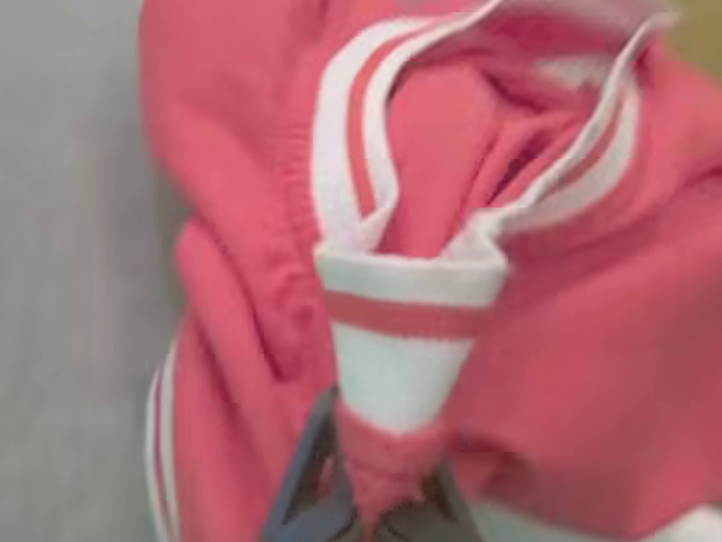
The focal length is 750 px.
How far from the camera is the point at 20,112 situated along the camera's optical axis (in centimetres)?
18.4

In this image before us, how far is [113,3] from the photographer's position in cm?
25.2

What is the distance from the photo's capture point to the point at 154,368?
14.6 centimetres

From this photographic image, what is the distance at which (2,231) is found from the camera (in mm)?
153

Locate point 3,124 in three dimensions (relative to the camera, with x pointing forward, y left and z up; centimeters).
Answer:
(17.8, 8.3, 3.4)

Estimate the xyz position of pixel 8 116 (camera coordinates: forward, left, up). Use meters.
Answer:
(0.181, 0.083, 0.036)

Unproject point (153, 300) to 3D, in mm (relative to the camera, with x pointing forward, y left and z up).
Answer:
(159, 44, -6)

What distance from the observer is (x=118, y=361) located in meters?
0.143

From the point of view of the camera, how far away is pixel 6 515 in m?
0.113

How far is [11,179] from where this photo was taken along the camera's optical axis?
165 mm

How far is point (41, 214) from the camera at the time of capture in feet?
0.530

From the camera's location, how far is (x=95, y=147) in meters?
0.187
